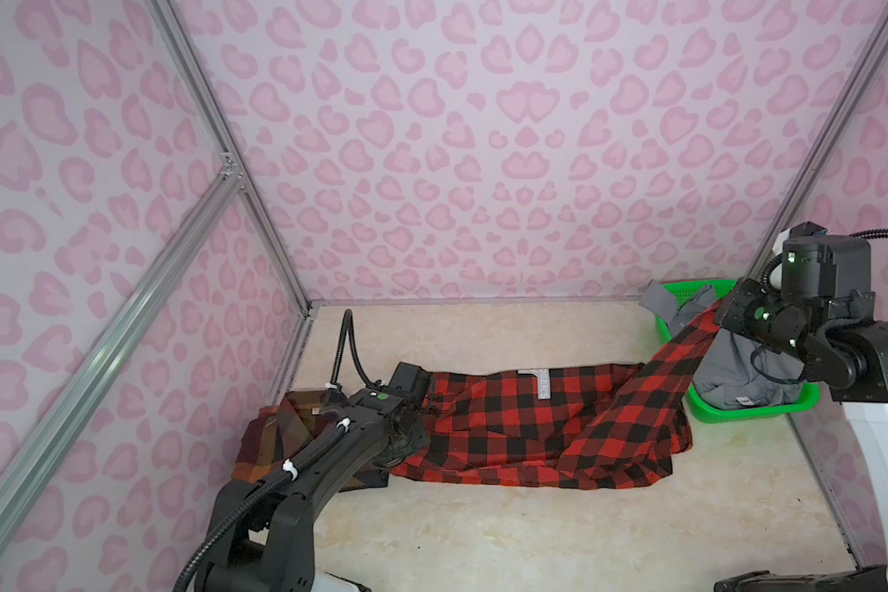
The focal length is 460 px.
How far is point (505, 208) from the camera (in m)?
1.059
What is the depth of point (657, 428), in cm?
83.8
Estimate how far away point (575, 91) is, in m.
0.874
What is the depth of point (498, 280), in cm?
121.6
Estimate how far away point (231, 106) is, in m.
0.875
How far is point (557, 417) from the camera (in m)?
0.980
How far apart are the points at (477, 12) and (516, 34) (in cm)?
7.5
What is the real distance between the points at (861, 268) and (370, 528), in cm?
83.3
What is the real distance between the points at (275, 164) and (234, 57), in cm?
20.1
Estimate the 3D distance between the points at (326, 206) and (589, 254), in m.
0.640
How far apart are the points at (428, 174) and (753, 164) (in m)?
0.698
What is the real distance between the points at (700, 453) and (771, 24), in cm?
79.2
